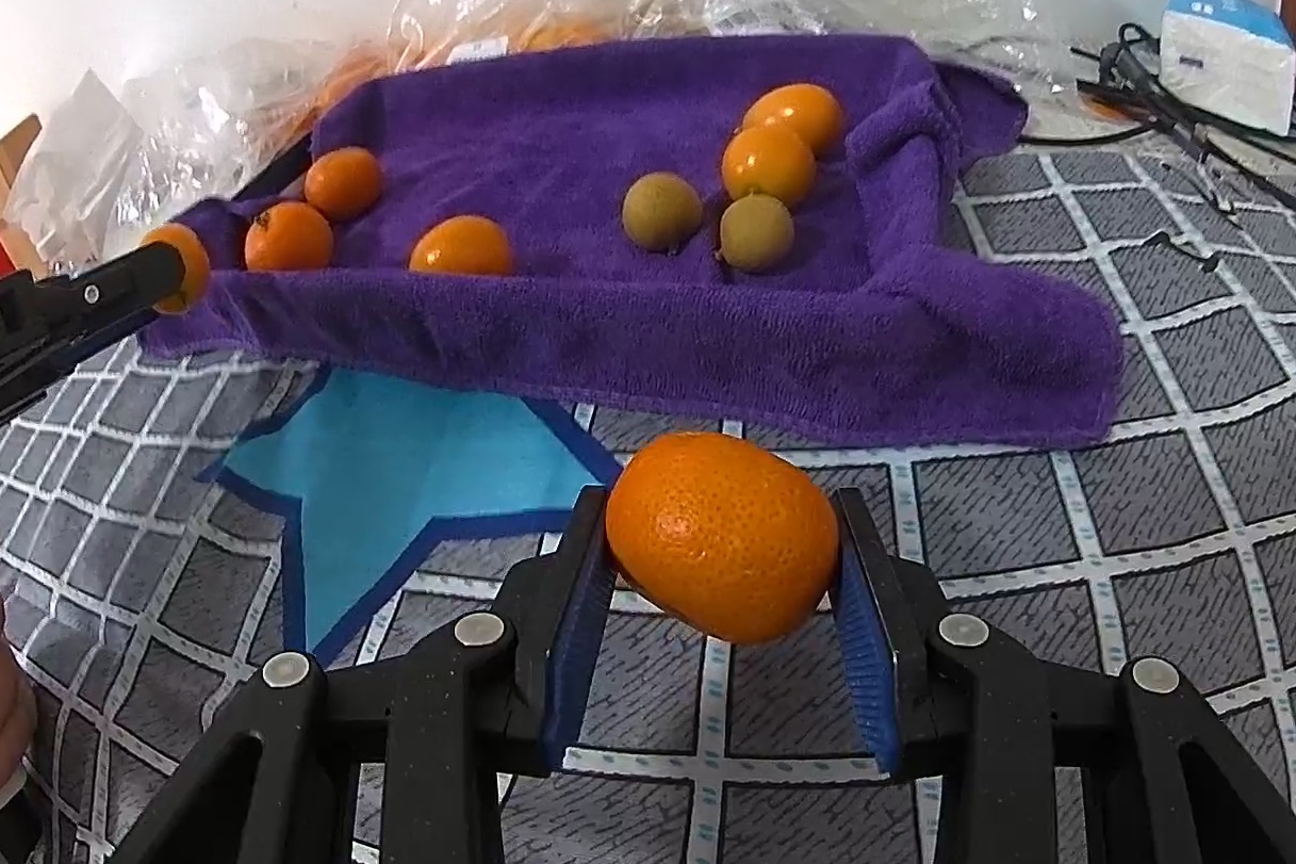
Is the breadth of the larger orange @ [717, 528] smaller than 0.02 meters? no
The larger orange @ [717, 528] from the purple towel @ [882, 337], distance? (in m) 0.071 meters
